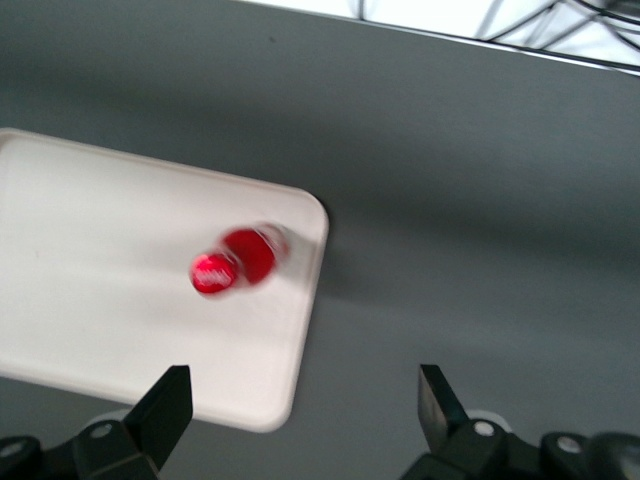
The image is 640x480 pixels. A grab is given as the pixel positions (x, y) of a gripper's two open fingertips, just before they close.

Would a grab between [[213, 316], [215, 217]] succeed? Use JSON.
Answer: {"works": true}

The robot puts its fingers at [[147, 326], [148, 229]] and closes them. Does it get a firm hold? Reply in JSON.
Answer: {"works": false, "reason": "misses"}

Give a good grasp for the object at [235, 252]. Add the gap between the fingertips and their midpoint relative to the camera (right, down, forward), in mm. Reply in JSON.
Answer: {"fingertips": [[233, 315], [248, 224]], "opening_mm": 67, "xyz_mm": [-60, 21, 274]}

